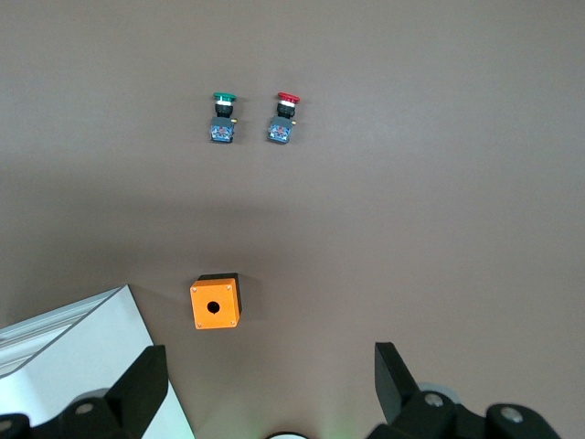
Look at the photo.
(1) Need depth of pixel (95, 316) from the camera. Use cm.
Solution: 54.2
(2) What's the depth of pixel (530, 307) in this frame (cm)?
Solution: 65.6
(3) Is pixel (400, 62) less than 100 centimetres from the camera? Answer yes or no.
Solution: Yes
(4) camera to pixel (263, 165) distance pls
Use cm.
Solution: 62.2
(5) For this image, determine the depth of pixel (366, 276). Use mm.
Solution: 653
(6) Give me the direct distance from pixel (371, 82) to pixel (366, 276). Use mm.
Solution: 340
